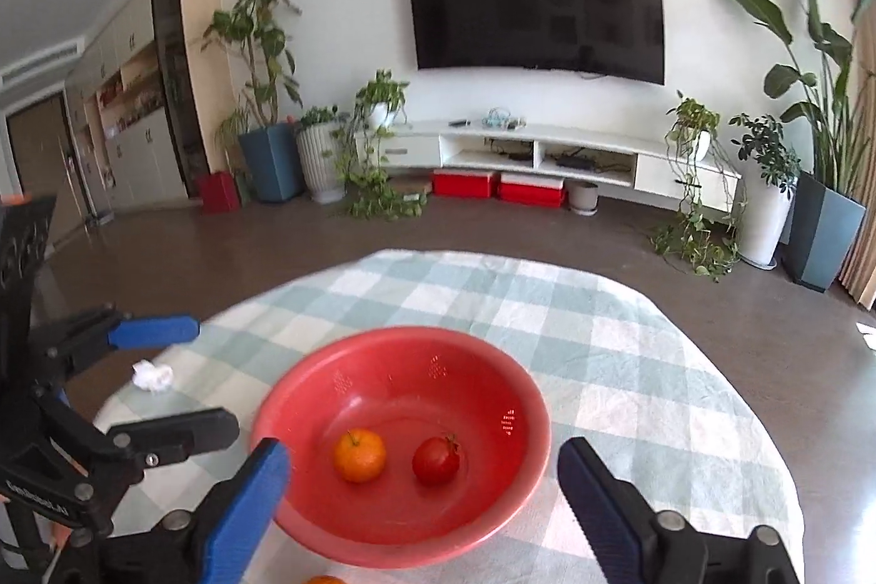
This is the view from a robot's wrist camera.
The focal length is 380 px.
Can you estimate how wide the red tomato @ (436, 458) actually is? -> The red tomato @ (436, 458) measures 33 millimeters across.
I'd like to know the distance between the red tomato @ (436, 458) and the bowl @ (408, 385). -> From the red tomato @ (436, 458) to the bowl @ (408, 385) it is 84 millimeters.
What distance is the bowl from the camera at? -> From where the picture was taken, the bowl is about 321 millimeters away.
